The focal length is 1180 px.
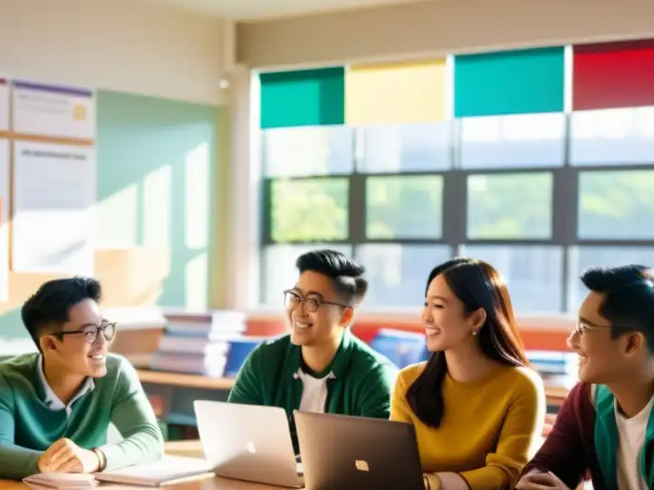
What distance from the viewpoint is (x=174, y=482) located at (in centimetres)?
292

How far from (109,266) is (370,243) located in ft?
4.88

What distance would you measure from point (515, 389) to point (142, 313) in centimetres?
381

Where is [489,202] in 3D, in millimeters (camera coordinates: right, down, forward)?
(881, -231, 6413)

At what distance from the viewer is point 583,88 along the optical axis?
19.7ft

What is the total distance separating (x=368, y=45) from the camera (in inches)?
259

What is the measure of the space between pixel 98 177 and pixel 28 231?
0.54 m

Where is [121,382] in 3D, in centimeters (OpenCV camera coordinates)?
(-57, 38, 329)

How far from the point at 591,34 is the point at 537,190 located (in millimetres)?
853

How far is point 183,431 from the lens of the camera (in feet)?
19.4

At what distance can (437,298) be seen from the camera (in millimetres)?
3051

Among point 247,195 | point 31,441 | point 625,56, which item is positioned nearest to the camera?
point 31,441

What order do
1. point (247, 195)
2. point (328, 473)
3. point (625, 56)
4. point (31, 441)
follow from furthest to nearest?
point (247, 195), point (625, 56), point (31, 441), point (328, 473)

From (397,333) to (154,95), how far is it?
1985 millimetres

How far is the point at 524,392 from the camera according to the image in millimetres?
2927

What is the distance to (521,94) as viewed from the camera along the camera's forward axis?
6160mm

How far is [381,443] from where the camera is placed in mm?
2422

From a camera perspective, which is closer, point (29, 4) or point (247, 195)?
point (29, 4)

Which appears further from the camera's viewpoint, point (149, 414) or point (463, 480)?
point (149, 414)

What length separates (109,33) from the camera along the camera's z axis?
6.33 m

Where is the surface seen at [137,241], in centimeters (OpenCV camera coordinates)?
(-104, -2, 648)

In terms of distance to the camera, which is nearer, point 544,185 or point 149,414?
point 149,414

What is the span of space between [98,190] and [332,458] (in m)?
3.98
